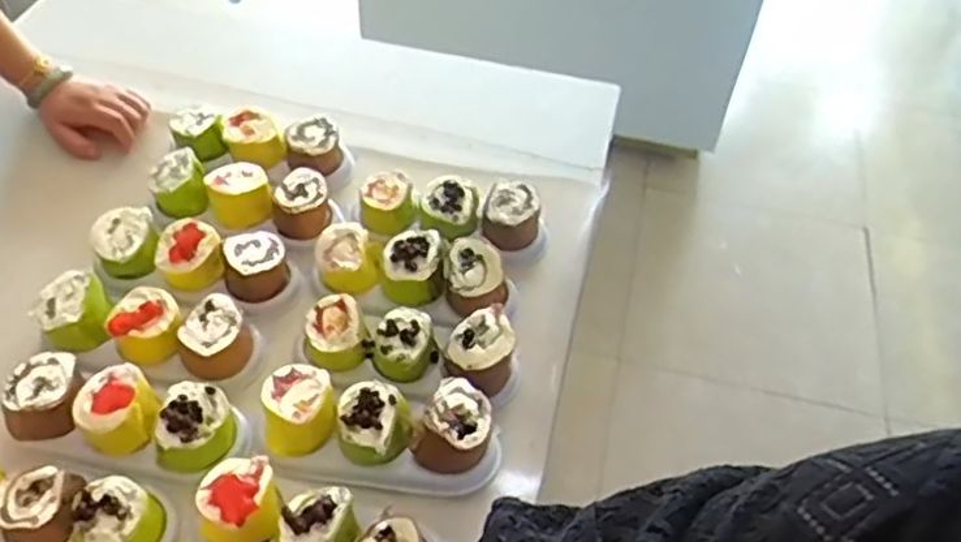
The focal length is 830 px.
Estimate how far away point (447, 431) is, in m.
0.67
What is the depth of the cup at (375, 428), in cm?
69.6
